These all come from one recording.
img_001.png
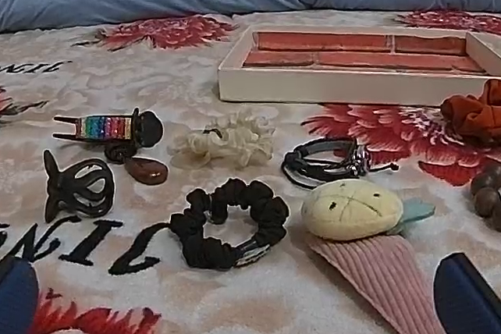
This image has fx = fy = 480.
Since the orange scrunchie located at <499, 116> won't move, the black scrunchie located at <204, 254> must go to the right in the image to meet it.
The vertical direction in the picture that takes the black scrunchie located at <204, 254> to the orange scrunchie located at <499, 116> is up.
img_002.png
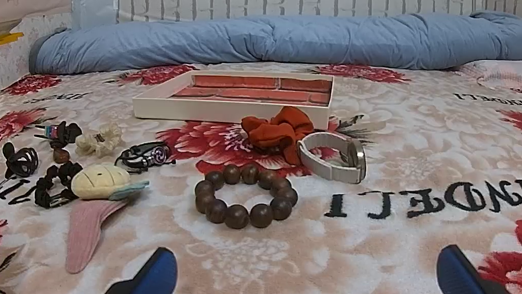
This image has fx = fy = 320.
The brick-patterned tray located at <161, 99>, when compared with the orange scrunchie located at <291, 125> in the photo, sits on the left.
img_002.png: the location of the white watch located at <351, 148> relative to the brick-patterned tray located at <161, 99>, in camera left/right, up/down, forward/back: 28 centimetres to the right, 8 centimetres down and 12 centimetres back
